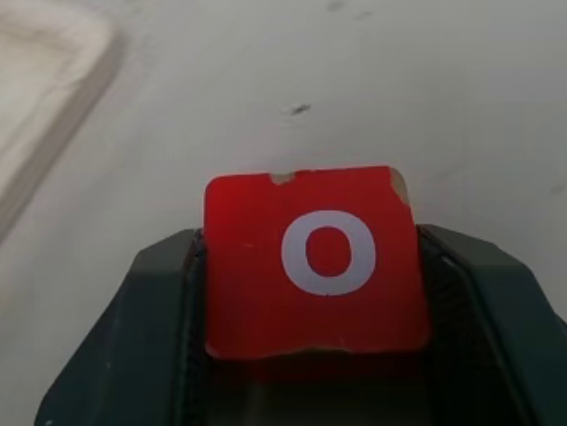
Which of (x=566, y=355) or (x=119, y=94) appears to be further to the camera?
(x=119, y=94)

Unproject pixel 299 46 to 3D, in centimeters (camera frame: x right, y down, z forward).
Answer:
(0.3, -3.1, 12.4)

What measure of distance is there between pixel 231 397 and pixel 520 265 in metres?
0.041

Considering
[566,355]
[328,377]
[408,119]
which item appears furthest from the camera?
[408,119]

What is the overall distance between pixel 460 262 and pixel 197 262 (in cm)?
3.2

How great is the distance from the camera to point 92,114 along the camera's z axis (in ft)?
0.384

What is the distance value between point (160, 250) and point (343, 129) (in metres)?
0.042

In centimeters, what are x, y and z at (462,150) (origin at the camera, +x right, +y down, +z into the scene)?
(2.9, -1.0, 11.1)

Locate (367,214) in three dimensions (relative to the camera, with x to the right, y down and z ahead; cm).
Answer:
(1.2, 0.0, 9.4)

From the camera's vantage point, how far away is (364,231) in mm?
93

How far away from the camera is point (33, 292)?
100 mm

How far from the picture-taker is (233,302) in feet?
0.287

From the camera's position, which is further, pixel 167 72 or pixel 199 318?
pixel 167 72

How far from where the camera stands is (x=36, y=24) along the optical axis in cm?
12.8

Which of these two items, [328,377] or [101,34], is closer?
[328,377]

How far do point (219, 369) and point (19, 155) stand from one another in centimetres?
5.4

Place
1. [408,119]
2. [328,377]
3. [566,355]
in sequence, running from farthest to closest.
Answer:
[408,119] → [328,377] → [566,355]

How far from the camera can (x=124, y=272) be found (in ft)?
0.334

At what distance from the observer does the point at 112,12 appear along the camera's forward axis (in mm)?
131

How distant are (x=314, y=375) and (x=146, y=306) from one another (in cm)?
2.8

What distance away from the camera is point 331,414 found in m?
0.091

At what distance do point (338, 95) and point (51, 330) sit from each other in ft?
0.202

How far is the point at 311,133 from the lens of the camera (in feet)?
0.374
